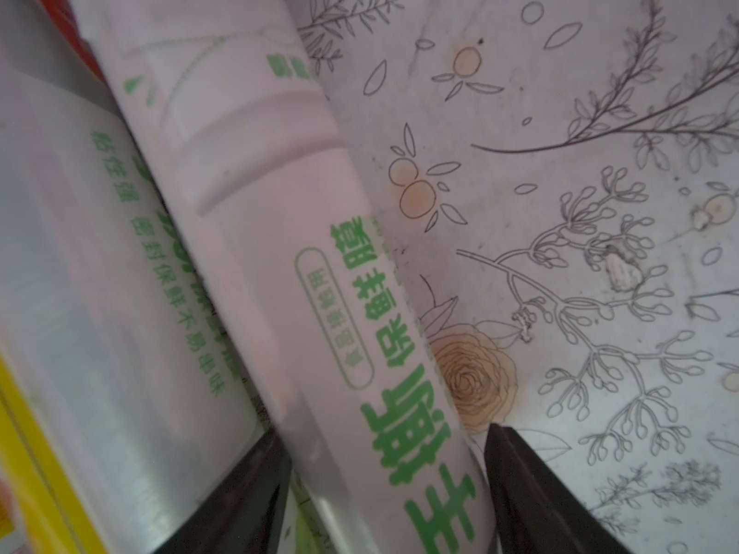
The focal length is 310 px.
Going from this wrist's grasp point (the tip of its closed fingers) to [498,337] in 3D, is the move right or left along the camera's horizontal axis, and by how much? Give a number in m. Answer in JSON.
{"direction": "right", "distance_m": 0.039}

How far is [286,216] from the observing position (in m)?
0.071

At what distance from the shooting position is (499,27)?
9.0 centimetres

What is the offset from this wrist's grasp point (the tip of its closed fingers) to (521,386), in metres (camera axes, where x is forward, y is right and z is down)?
(0.012, 0.048, -0.014)

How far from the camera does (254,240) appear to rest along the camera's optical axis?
72 millimetres

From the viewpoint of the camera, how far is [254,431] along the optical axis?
0.316ft

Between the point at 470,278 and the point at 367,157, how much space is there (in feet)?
0.166

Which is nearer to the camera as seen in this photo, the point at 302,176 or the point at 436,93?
the point at 302,176

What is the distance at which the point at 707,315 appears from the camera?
3.71 inches

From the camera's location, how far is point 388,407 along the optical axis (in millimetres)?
77

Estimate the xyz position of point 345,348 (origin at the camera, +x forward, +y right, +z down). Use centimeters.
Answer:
(7.5, -0.6, 1.6)

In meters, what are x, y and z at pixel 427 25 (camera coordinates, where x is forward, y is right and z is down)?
(0.093, 0.018, -0.071)

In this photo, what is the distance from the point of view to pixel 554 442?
0.109m

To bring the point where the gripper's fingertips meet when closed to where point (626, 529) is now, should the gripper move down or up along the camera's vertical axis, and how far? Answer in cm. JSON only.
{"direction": "down", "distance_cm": 3.8}

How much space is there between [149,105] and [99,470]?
0.274ft

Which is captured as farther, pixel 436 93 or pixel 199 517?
pixel 436 93

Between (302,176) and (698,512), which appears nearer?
(302,176)

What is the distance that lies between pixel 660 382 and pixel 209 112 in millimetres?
153

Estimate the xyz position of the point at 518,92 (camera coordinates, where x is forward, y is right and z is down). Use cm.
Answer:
(9.2, 4.6, -5.3)

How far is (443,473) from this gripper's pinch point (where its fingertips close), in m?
0.022

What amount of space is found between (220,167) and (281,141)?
1.5 cm

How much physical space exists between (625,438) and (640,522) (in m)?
0.033

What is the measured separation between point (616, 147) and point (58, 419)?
0.169 metres

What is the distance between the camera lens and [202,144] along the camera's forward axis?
0.073 meters

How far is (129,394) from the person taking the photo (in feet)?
0.268
